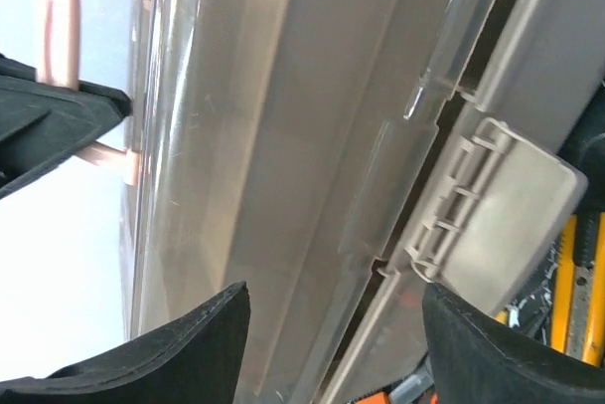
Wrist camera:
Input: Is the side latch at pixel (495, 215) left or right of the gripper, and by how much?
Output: About 80 millimetres to the right, I think.
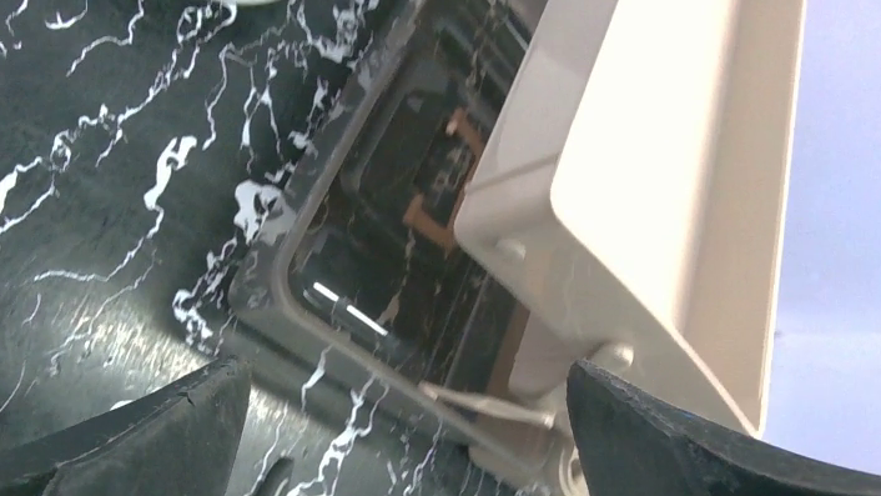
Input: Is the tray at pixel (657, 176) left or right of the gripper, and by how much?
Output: About 130 millimetres to the right, I think.
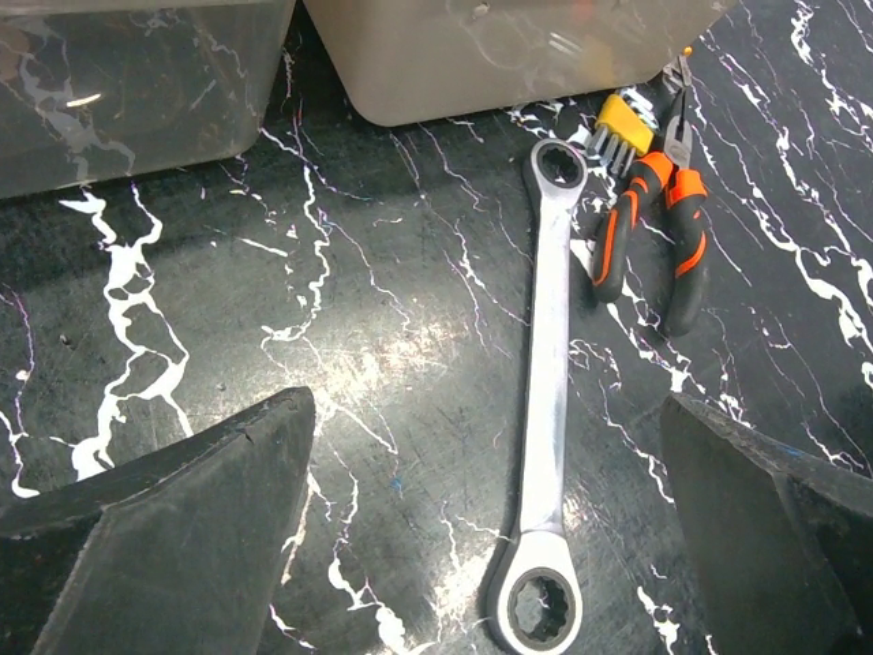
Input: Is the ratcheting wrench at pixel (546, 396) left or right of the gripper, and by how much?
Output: About 25 millimetres to the right, I think.
